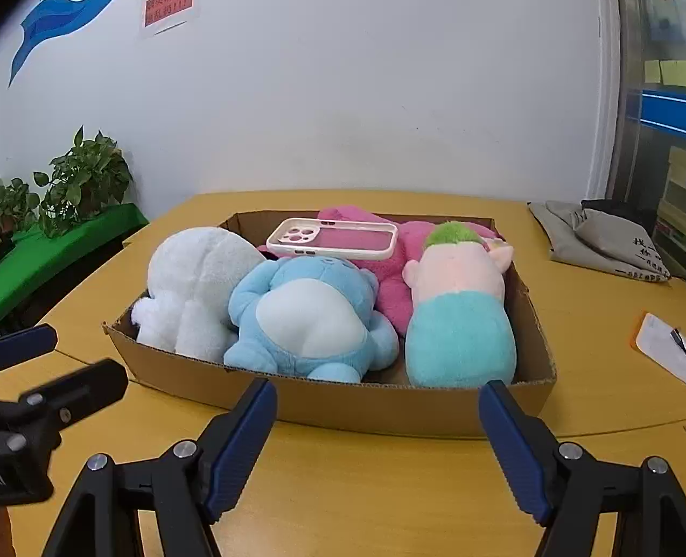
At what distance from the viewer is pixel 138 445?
0.264 m

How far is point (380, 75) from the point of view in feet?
2.578

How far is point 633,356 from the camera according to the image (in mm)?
312

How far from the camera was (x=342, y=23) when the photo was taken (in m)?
0.724

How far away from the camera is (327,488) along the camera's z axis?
0.773 ft

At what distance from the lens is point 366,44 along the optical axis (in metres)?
0.747

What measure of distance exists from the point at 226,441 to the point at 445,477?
9.05 inches

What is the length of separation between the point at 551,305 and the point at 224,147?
3.312ft

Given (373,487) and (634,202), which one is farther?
(634,202)

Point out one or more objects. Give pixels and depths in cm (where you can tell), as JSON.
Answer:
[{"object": "cable", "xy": [682, 353]}, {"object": "pink plush", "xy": [391, 270], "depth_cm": 38.5}, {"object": "shallow cardboard box", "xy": [375, 404], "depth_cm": 24.6}, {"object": "blue plush", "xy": [310, 318], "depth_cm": 28.2}, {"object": "white plush", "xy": [197, 286], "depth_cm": 32.3}, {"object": "pink-rimmed phone case", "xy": [335, 239], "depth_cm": 40.1}]

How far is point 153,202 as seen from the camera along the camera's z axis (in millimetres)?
1131

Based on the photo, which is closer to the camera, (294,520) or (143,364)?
(294,520)

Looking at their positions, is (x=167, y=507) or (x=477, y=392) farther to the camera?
(x=477, y=392)

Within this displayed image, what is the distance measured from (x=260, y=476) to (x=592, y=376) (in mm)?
377

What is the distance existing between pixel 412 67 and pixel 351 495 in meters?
0.937

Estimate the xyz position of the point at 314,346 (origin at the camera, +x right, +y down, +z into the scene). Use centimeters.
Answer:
(-2.4, 5.7, 27.4)

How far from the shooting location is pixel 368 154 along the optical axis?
2.998 feet

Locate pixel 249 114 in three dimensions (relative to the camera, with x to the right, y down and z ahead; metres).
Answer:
(-0.299, -0.503, 0.909)
